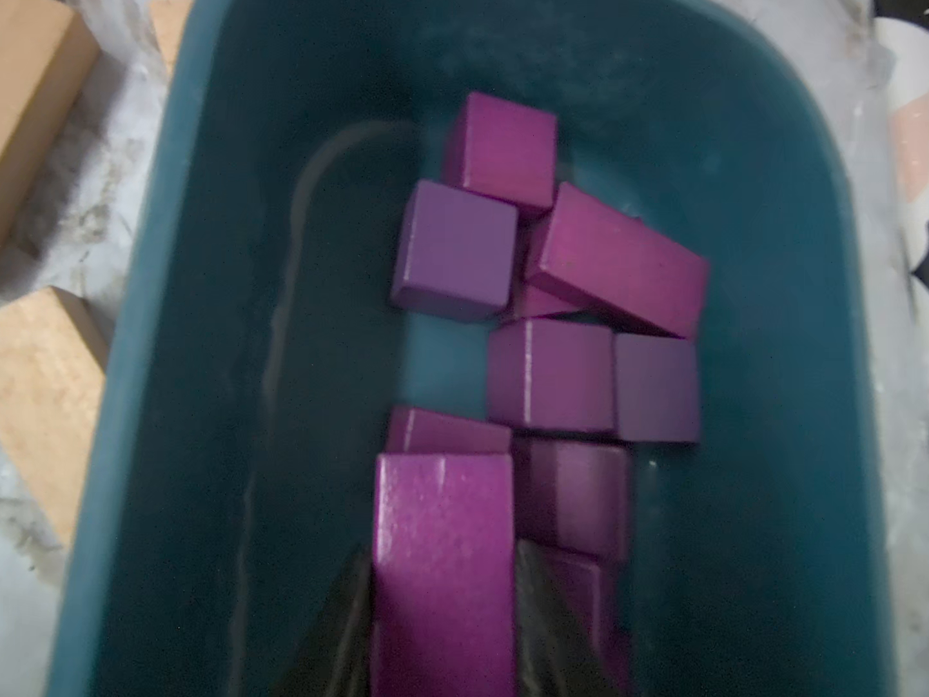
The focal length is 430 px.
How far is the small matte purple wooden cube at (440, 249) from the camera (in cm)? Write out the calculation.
True size ≈ 3.2 cm
Endpoints: (400, 242), (512, 262)
Size in the image = sqrt((512 - 400)^2 + (262 - 242)^2) = 114 px
Depth = focal length * true size / size in the image = 430 * 3.2 / 114 = 12.1 cm
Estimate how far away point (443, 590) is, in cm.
8.8
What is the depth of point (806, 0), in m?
0.233
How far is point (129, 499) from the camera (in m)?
0.066
